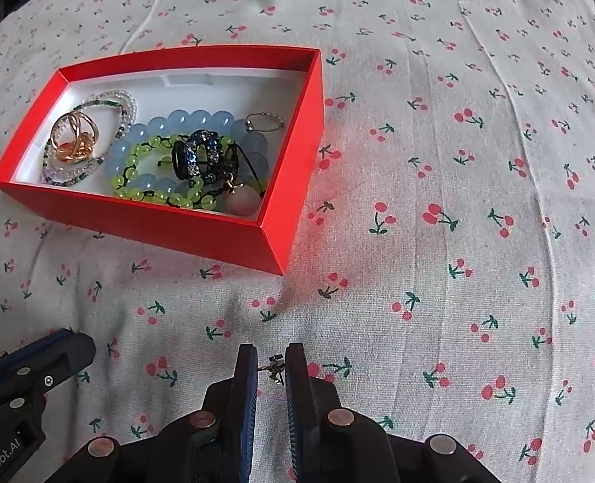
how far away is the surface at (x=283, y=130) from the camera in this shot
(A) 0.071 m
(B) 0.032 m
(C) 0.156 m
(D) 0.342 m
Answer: C
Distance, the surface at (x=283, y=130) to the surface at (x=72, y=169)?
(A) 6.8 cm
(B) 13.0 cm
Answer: B
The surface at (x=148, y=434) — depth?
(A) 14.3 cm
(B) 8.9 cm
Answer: A
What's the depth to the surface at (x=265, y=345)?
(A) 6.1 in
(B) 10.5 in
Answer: A
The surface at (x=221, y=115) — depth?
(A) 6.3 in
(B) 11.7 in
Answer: A
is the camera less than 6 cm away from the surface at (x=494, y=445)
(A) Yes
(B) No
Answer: B
